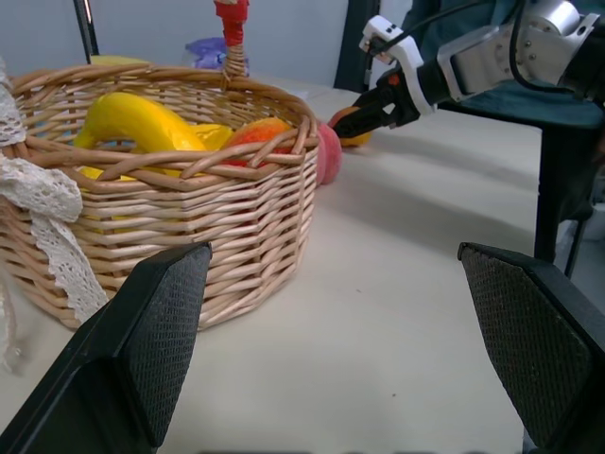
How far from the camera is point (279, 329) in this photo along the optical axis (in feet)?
0.70

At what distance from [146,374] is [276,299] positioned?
0.562ft

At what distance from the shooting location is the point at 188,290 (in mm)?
86

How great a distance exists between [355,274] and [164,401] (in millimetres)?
199

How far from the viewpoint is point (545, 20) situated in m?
0.30

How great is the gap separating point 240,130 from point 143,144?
6.7 cm

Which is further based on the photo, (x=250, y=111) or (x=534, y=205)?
(x=534, y=205)

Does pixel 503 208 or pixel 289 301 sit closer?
pixel 289 301

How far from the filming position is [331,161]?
14.46 inches

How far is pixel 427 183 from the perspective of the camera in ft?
1.33

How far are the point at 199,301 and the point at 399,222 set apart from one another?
0.26 m

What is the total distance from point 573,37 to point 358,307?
28.0 centimetres

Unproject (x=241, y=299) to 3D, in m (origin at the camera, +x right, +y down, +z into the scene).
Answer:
(-0.034, 0.040, 0.213)

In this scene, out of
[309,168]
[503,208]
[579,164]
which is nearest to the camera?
[309,168]

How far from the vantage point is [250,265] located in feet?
0.67

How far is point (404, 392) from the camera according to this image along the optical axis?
0.18 metres

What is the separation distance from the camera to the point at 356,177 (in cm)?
40.5

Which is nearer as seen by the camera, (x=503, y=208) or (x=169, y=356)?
(x=169, y=356)

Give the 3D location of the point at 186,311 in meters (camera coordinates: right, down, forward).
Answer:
(-0.026, 0.018, 0.084)

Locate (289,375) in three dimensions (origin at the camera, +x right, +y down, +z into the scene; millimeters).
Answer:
(-6, 74, 188)

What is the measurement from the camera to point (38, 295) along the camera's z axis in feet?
0.65

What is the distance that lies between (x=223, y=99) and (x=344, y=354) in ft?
0.75

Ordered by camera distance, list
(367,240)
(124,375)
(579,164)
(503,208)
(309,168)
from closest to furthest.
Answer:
(124,375) < (309,168) < (367,240) < (503,208) < (579,164)
